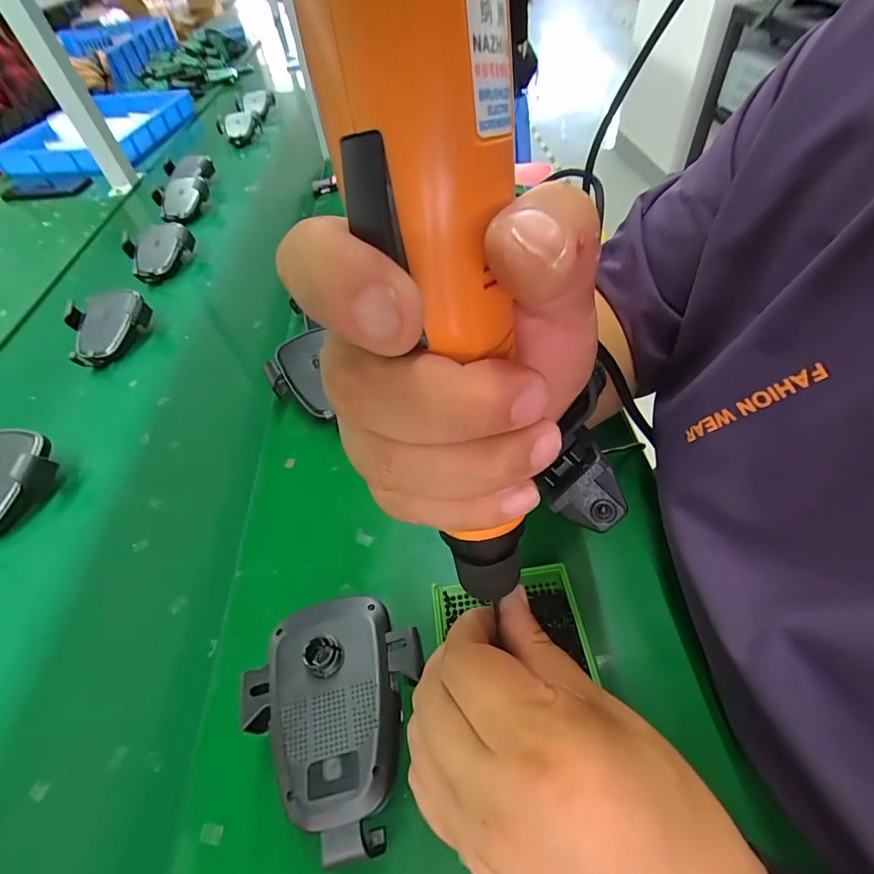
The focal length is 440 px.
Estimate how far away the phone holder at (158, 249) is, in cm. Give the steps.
Opposite edges: (132, 266), (194, 237)
Physical span ≈ 10.2 cm
Span in pixels = √((194 - 132)² + (266 - 237)²) = 68 px
Distance from the camera = focal length · physical span / span in pixels = 440 · 10.2 / 68 = 66.0 cm
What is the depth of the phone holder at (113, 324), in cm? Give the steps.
Opposite edges: (64, 318), (152, 318)
Physical span ≈ 11.1 cm
Span in pixels = 152 - 64 = 88 px
Distance from the camera = focal length · physical span / span in pixels = 440 · 11.1 / 88 = 55.5 cm
